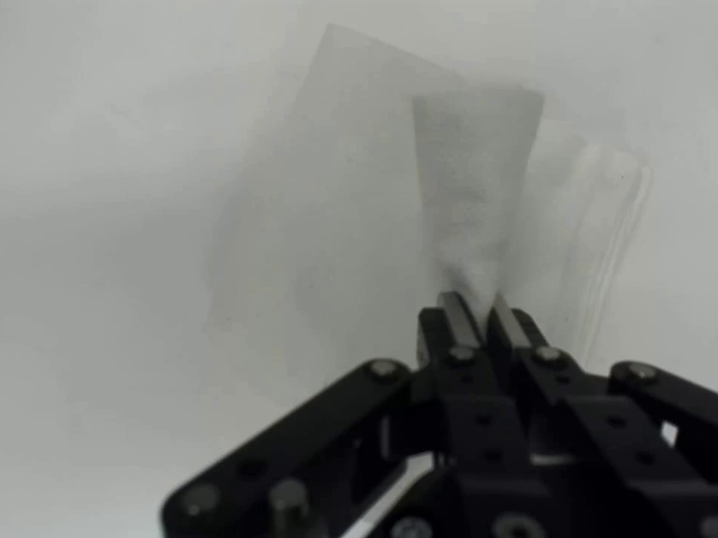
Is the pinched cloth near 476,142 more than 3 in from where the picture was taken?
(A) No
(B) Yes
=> (B) Yes
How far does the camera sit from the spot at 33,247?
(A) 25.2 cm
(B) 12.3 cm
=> (A) 25.2 cm
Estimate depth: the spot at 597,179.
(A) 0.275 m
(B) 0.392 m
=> (A) 0.275 m
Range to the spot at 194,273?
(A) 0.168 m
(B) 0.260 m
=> (B) 0.260 m
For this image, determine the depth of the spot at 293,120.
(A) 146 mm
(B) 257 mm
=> (B) 257 mm
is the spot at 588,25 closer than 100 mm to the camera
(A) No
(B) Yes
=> (A) No
